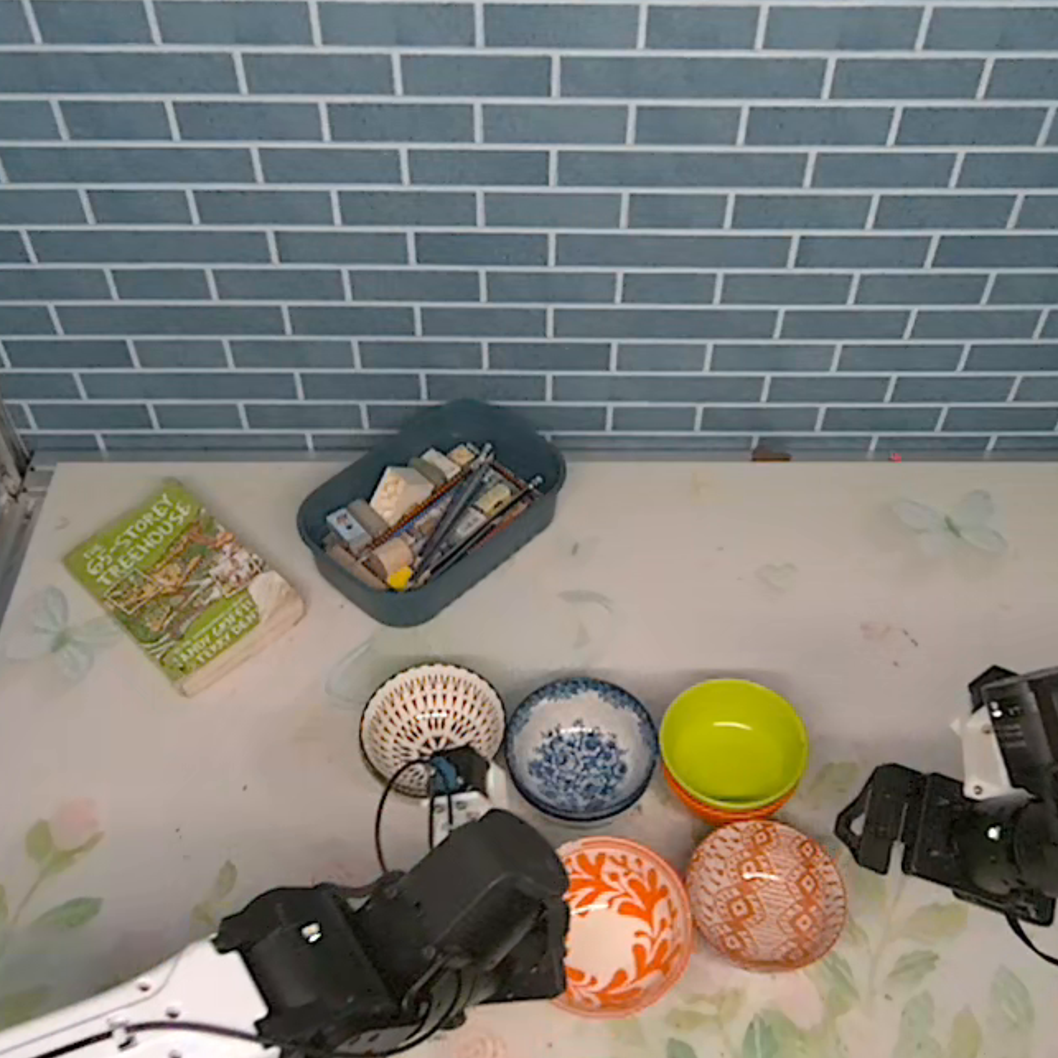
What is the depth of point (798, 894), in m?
0.917
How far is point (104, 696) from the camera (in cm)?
105.8
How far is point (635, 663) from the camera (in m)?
1.074
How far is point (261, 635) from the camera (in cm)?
107.6
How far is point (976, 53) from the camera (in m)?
0.945
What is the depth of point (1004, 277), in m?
1.111
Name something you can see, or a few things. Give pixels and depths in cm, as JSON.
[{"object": "lime green plastic bowl", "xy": [732, 745], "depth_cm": 98.5}, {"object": "green paperback book", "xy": [198, 605], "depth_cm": 107.7}, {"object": "teal plastic bin", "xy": [457, 505], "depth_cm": 116.0}]
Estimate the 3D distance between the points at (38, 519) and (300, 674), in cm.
34.2
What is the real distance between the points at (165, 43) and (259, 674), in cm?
51.8
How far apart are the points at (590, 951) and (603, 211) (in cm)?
61.3
